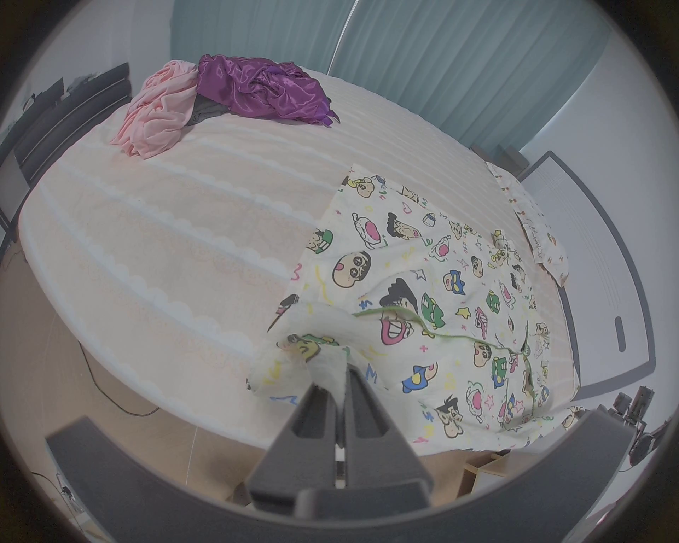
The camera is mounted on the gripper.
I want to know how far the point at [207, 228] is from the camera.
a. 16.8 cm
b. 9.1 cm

a.

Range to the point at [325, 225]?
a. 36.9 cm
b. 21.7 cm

b.

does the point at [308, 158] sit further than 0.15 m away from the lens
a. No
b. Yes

b.

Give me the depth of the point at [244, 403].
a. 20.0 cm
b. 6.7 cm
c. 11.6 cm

c.

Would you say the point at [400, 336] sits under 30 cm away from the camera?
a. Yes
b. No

a.

